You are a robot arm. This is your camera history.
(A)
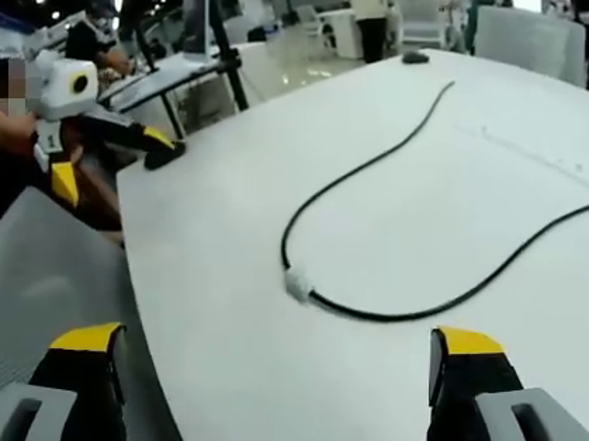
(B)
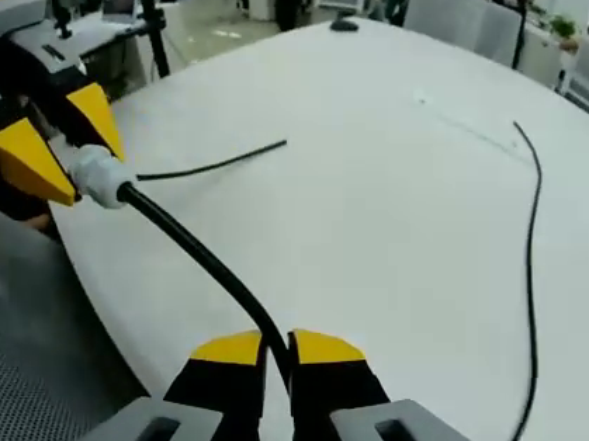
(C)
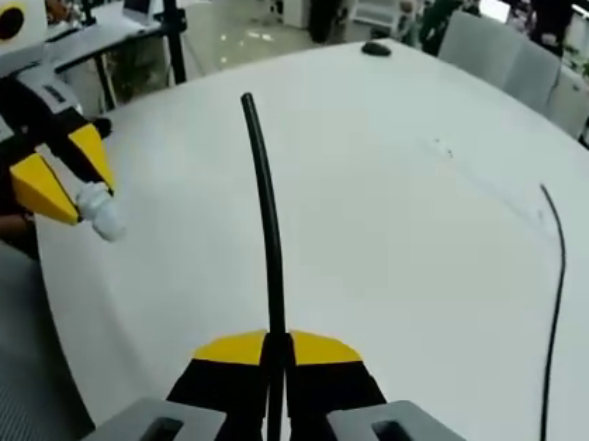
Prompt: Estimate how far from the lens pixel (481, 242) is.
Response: 33.8 cm.

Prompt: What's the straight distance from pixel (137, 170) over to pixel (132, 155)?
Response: About 4.3 cm apart.

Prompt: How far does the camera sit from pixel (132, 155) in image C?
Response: It's roughly 40.1 cm from the lens.

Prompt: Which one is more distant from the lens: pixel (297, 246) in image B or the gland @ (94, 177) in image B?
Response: Pixel (297, 246) in image B, it's more distant.

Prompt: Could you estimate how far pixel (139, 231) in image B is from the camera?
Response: About 30.7 cm from the camera.

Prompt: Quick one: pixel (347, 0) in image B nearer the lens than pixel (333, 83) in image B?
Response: no

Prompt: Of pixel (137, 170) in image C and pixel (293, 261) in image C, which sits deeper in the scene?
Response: Pixel (137, 170) in image C is the farther one.

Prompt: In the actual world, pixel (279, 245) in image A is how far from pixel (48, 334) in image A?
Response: Close to 27.2 cm.

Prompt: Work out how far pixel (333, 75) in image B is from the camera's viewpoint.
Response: 57.7 cm or so.

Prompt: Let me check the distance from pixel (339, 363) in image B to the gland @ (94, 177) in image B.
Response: Looks like 10.9 cm.

